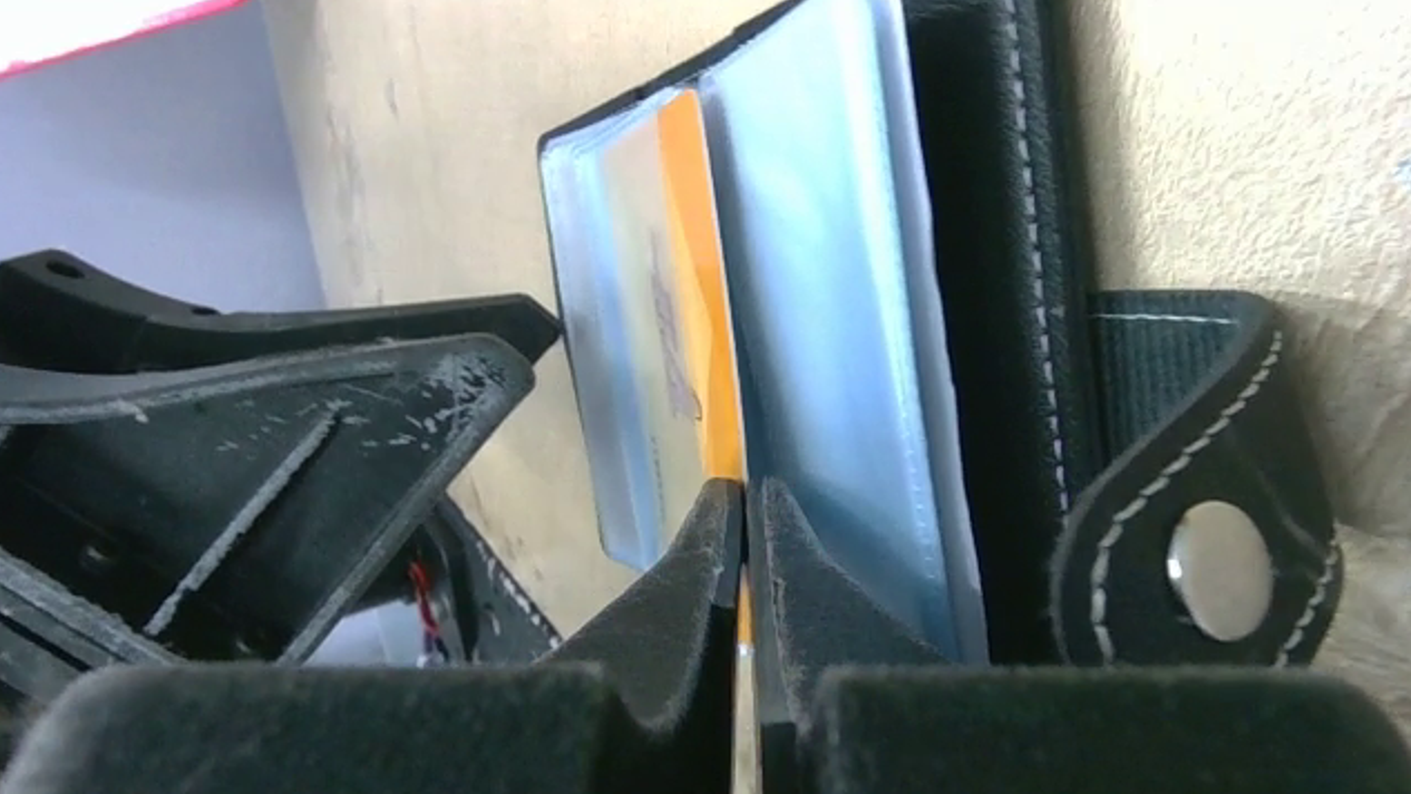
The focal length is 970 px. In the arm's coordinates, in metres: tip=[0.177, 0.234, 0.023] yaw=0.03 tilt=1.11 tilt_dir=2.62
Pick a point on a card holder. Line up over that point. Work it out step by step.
Card holder: pixel (1095, 380)
Where the gripper would land: (836, 470)
Offset right in the image ≈ 0.053 m
Offset up in the image ≈ 0.035 m
Image right, in the arm's axes = (cos(yaw), sin(yaw)) = (cos(0.03), sin(0.03)) = (1.000, 0.030)
Image up, in the arm's axes = (-sin(yaw), cos(yaw)) = (-0.030, 1.000)
Move = offset right × image right + offset up × image up = 0.053 × (1.000, 0.030) + 0.035 × (-0.030, 1.000) = (0.052, 0.037) m
New position = tip + move = (0.177, 0.234) + (0.052, 0.037) = (0.229, 0.271) m
Length of the move = √(0.052² + 0.037²) = 0.064 m
Lined up already (within 0.02 m)? 0.064 ≥ 0.02, so no
